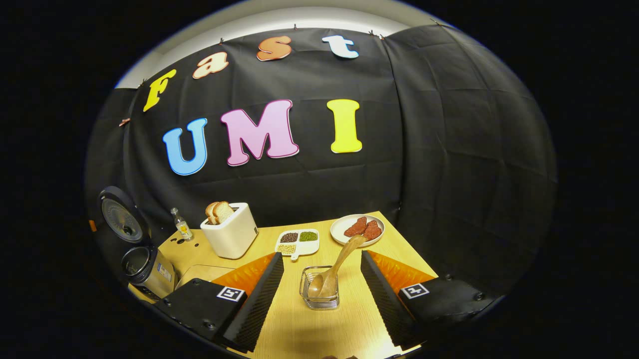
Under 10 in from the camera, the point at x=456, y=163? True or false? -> False
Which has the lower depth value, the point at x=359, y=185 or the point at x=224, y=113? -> The point at x=224, y=113
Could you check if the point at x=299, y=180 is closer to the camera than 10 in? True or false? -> False
